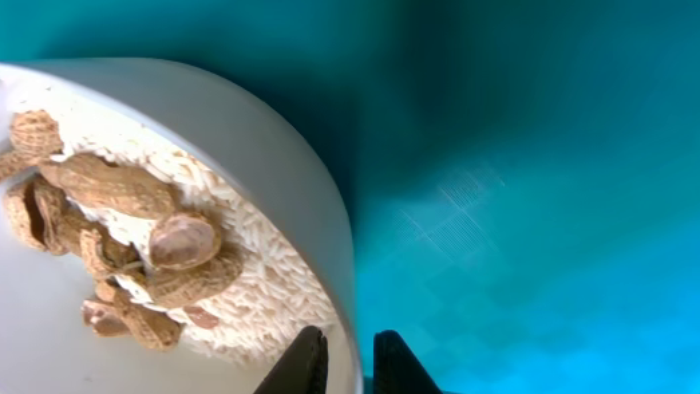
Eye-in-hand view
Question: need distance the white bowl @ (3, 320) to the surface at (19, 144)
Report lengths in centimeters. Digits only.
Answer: 5.4

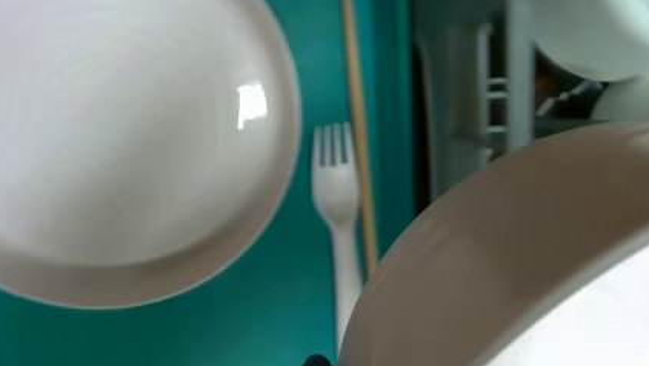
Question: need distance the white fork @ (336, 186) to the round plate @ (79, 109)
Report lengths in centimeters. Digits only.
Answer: 13.4

